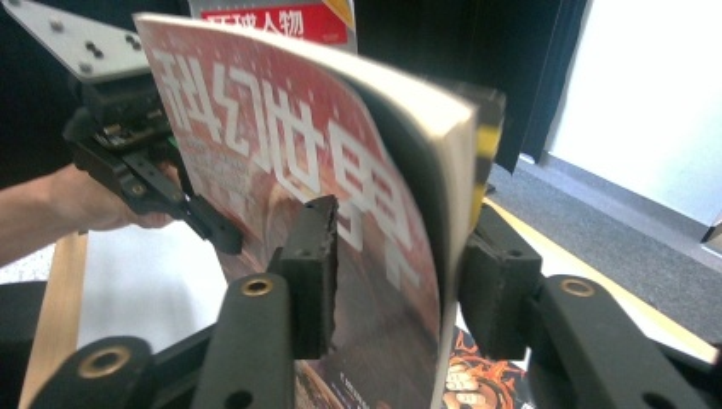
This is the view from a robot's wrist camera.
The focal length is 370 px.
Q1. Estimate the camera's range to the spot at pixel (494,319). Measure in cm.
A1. 7.6cm

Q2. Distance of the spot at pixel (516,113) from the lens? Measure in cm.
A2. 142.5cm

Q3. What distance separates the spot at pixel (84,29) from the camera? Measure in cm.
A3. 21.0cm

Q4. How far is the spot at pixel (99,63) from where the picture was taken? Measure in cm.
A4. 20.7cm

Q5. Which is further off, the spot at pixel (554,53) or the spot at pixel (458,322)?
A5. The spot at pixel (554,53)

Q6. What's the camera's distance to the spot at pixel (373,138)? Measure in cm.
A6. 9.8cm

